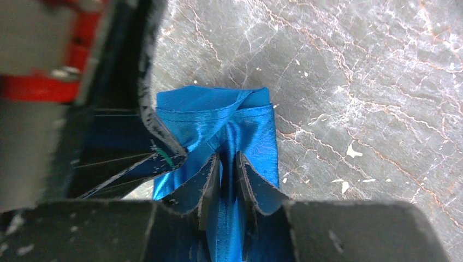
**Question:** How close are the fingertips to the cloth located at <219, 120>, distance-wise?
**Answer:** ~2.8 cm

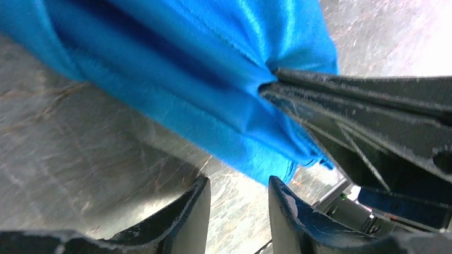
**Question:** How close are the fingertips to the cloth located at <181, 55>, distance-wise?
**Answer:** ~7.8 cm

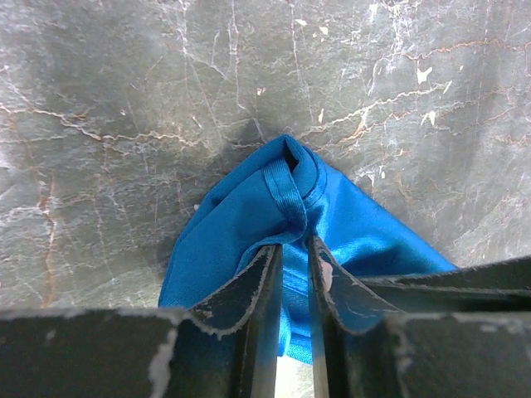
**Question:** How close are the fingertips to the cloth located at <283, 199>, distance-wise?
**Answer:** ~3.3 cm

